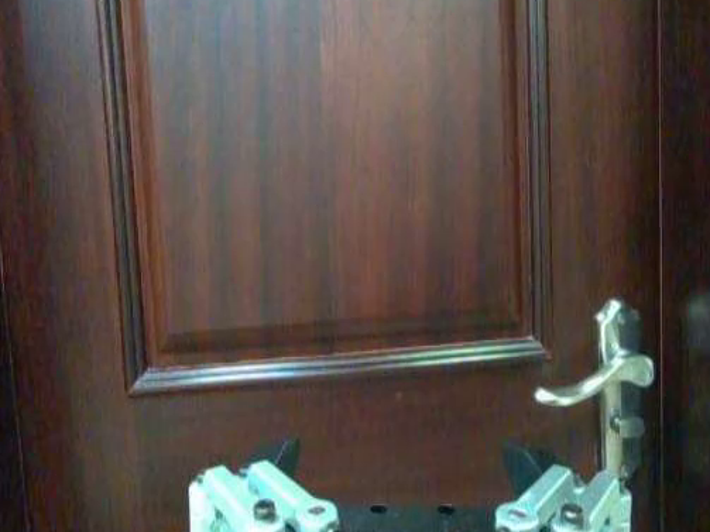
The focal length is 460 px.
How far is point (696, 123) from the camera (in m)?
0.412
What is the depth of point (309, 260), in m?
0.470
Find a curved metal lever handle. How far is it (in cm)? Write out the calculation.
Pixel: (634, 369)
Endpoints: (536, 394), (652, 365)
Apparent span = √((652 - 536)² + (394 - 365)²) = 120 px
Actual span ≈ 11.2 cm
Depth = focal length × actual span / apparent span = 460 × 11.2 / 120 = 42.9 cm
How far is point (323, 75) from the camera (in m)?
0.461
